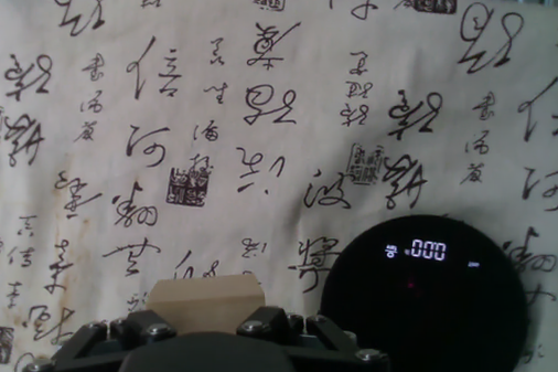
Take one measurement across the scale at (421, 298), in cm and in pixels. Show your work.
Actual size: about 14.3 cm
Edge pixels: (322, 298), (525, 298)
Size in pixels = 525 - 322 = 203 px
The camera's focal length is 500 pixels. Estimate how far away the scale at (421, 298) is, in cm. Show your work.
Depth = focal length * actual size / size in pixels = 500 * 14.3 / 203 = 35.2 cm
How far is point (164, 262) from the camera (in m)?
0.40
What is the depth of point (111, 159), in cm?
40.0
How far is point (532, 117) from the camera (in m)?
0.38
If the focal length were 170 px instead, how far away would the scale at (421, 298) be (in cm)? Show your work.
Depth = focal length * actual size / size in pixels = 170 * 14.3 / 203 = 12.0 cm
